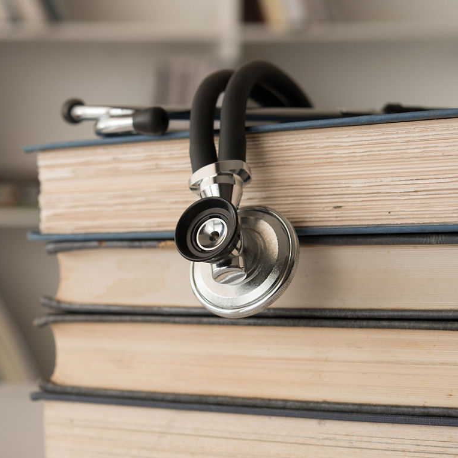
Determine the length of the chrome metal fitting at pixel column 221, row 180. Round it.
3 centimetres
What's the grasp width for the stethoscope chest piece? Round it.
5 centimetres
From this photo, how wide is the stethoscope at pixel column 219, row 183? Round it.
15 centimetres
distance the chrome metal fitting at pixel column 221, row 180 and the stethoscope chest piece at pixel column 259, row 266
Round it.
4 centimetres
